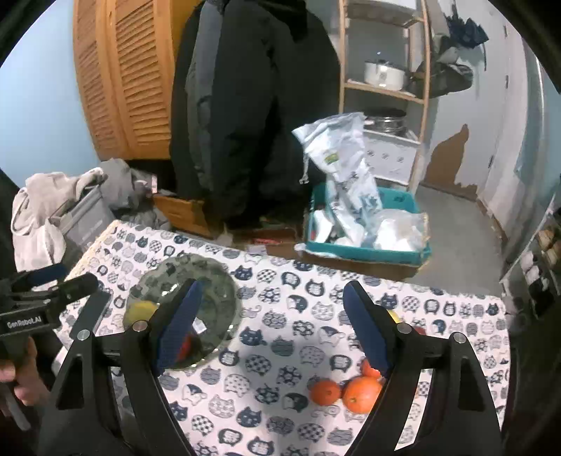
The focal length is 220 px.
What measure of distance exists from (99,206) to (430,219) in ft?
5.389

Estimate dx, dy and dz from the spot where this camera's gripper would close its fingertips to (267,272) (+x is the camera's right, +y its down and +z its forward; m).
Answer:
(-0.008, 0.054, 0.298)

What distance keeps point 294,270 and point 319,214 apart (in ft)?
0.867

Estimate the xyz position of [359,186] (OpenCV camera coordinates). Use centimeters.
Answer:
(25.5, -11.8, 58.2)

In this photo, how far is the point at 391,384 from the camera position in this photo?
0.045 m

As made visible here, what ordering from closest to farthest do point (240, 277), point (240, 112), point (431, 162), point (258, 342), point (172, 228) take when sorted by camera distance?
point (258, 342) < point (240, 277) < point (240, 112) < point (172, 228) < point (431, 162)

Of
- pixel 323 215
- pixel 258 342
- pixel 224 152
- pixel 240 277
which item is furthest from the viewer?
pixel 323 215

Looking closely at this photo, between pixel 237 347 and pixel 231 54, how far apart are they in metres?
0.634

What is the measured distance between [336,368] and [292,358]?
0.077 metres

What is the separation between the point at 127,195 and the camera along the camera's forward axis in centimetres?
75.9

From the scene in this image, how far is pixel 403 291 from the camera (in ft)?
1.181

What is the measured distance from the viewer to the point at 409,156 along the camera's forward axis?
58.0 cm

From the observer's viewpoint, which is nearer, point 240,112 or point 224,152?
point 240,112

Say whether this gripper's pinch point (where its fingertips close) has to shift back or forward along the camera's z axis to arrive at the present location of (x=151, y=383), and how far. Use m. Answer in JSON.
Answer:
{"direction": "back", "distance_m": 0.085}

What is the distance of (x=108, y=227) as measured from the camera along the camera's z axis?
55.3 cm

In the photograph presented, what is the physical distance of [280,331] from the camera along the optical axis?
333 millimetres

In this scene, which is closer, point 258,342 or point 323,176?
point 258,342

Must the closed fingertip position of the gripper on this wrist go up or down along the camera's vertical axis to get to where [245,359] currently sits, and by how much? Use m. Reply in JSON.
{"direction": "down", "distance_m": 0.172}

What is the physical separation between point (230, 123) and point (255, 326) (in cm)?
45.2

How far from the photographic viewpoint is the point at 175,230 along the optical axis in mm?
1052

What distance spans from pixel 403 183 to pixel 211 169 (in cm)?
63.9

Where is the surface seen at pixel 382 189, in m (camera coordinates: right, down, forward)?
(0.371, -0.124, 0.646)

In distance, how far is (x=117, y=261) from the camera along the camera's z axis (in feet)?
1.564

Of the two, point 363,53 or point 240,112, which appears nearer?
point 240,112

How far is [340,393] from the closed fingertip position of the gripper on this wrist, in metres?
0.251

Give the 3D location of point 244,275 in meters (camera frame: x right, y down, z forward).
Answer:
(-0.055, 0.100, 0.434)

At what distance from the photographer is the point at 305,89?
49.1 centimetres
